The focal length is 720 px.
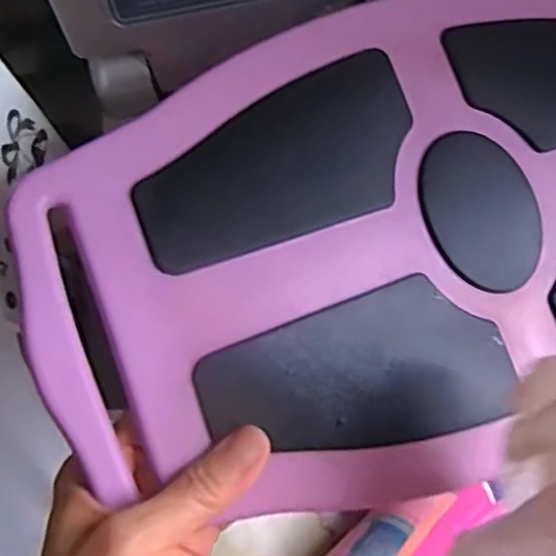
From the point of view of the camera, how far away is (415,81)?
33.0 cm

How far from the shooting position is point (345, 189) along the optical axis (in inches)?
12.57

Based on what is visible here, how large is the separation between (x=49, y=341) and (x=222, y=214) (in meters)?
0.080

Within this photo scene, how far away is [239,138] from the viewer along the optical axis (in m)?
0.309

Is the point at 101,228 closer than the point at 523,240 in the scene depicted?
Yes

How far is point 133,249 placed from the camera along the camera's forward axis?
11.31 inches

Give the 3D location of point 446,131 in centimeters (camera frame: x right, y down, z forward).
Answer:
(8.0, -7.0, 33.1)

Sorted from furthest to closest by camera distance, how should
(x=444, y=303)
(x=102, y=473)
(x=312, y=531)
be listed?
(x=312, y=531)
(x=444, y=303)
(x=102, y=473)

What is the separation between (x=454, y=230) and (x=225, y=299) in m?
0.110

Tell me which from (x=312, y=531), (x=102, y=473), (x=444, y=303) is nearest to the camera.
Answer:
(x=102, y=473)

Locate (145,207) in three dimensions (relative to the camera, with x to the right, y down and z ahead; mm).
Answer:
(-51, -29, 293)

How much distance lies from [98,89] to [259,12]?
101mm

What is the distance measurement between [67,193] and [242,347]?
0.089 m

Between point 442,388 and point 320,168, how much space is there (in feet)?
0.365

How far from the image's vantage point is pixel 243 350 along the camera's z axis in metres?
0.294

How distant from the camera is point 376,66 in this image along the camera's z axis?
32.8 cm

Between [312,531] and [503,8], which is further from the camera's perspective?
[312,531]

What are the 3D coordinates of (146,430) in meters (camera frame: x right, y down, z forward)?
(-0.047, 0.055, 0.282)

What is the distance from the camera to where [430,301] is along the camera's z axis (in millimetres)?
316

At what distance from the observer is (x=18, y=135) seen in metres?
0.373

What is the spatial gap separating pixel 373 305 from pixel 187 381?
0.082 meters

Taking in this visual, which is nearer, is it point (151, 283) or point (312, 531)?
point (151, 283)

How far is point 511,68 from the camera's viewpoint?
0.339m
